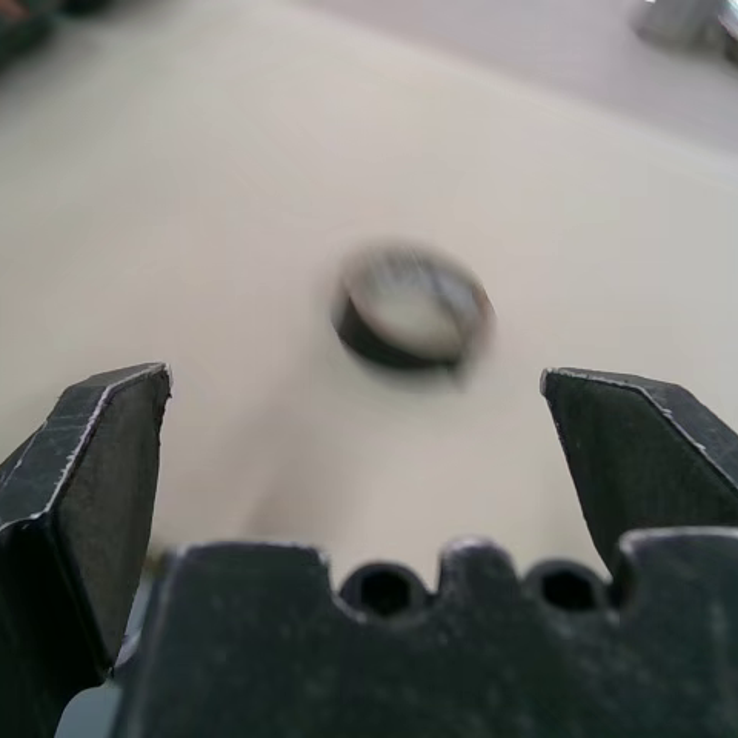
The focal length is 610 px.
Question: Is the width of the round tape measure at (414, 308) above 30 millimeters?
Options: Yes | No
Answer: Yes

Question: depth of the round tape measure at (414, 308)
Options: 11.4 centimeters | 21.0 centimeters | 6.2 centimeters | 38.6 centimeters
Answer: 21.0 centimeters

